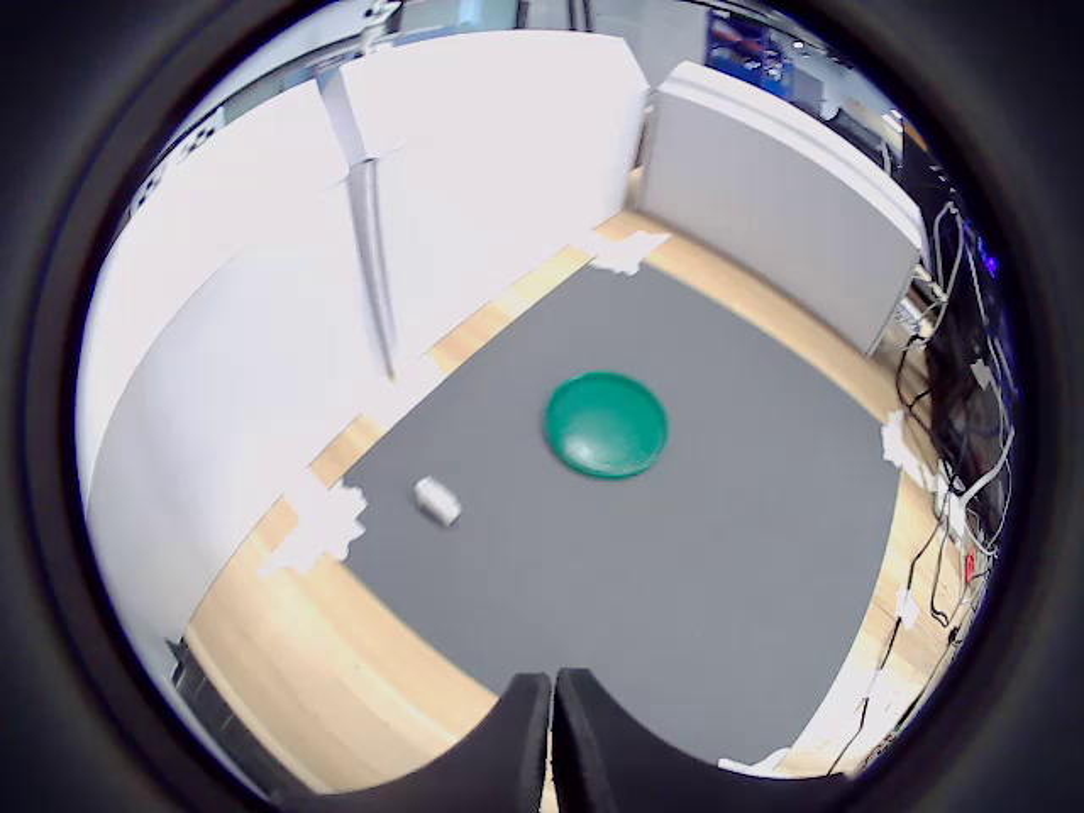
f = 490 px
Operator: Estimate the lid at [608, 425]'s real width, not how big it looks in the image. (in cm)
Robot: Just about 8.6 cm.
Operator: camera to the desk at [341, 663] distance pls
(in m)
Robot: Roughly 0.227 m from the viewpoint.
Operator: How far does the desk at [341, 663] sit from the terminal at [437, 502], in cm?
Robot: Close to 13.0 cm.
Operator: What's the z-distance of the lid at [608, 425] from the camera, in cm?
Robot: It's 33.2 cm away.
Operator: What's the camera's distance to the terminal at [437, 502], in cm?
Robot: Looks like 27.6 cm.
